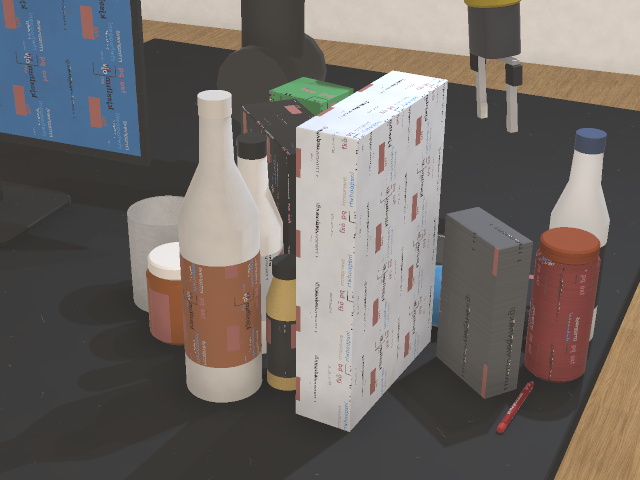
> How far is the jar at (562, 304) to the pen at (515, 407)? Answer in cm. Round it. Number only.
11
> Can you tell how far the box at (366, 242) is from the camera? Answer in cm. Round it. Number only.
92
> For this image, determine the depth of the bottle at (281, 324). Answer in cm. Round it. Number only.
101
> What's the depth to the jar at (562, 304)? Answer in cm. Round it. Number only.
102
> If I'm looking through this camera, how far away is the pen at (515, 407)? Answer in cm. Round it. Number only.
101
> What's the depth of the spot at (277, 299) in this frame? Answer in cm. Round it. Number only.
101
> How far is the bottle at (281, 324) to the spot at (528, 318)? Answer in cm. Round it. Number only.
28
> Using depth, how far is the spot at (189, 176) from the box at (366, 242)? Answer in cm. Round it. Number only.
66
